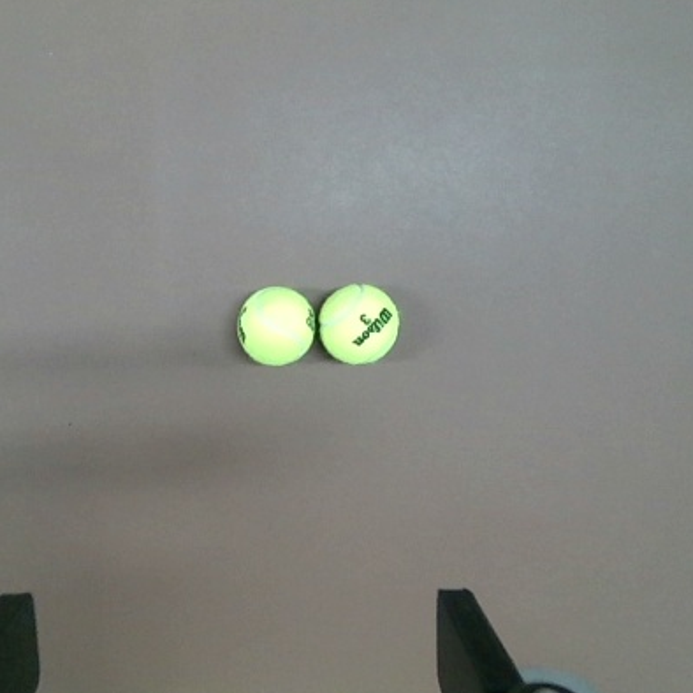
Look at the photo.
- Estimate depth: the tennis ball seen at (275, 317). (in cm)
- 56.3 centimetres
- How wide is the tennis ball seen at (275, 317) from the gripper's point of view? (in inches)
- 2.6 inches
